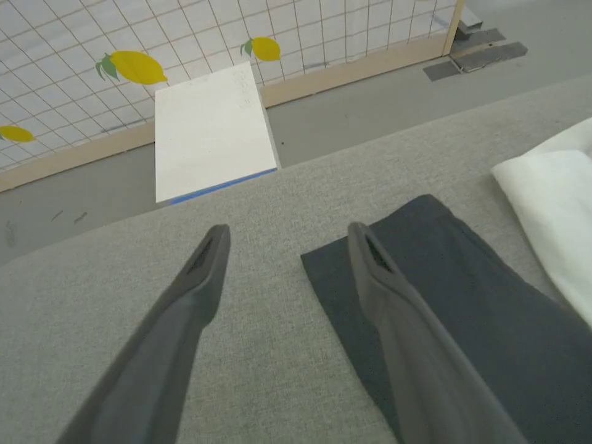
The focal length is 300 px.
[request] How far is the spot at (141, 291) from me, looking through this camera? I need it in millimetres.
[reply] In camera coordinates, the spot at (141, 291) has a depth of 216 mm.
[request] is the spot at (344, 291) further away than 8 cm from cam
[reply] yes
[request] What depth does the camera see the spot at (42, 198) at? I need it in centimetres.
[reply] The spot at (42, 198) has a depth from the camera of 77 cm.
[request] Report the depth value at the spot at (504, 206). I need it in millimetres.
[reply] The spot at (504, 206) lies at roughly 198 mm from the camera.
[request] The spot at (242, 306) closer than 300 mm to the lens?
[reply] yes
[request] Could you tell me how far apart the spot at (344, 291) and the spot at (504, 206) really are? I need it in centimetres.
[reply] The Euclidean distance from the spot at (344, 291) to the spot at (504, 206) measures 12 cm.
